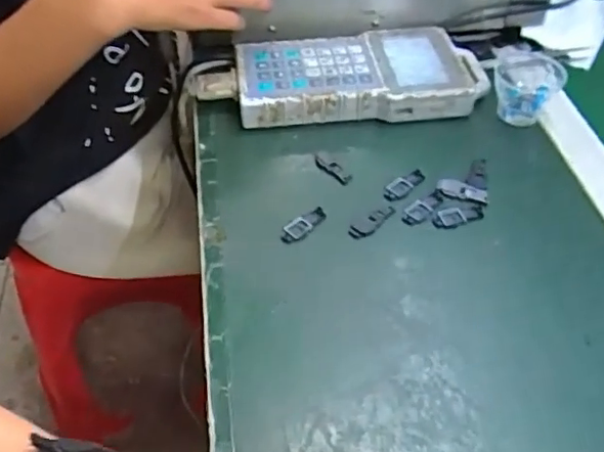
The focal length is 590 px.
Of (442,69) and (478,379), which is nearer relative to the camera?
(478,379)

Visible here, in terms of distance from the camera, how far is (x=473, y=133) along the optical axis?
505mm

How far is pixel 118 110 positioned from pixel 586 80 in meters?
0.471

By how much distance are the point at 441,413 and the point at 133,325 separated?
900 mm

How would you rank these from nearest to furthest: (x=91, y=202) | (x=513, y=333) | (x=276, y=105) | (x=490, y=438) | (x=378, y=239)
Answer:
(x=490, y=438)
(x=513, y=333)
(x=378, y=239)
(x=276, y=105)
(x=91, y=202)

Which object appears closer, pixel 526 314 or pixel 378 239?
pixel 526 314

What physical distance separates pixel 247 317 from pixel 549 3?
43.2 cm

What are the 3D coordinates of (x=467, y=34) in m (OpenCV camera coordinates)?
(0.167, -0.194, 0.597)

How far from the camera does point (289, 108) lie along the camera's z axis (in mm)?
497

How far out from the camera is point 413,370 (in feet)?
1.190

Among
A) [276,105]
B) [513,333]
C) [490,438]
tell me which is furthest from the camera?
[276,105]

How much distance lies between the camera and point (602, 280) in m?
0.405

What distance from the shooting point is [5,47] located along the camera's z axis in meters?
0.455

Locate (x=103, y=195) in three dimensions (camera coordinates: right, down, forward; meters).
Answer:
(-0.218, -0.033, 0.651)

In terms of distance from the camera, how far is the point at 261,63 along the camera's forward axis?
52.2cm

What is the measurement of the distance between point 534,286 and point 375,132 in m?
0.191

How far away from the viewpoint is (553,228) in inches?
17.22

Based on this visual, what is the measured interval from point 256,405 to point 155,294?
0.458m

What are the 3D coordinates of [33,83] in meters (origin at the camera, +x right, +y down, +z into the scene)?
(-0.219, -0.116, 0.482)

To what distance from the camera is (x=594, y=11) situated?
2.231 feet

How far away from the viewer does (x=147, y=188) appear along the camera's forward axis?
0.672m

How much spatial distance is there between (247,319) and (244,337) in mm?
13

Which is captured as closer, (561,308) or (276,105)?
(561,308)
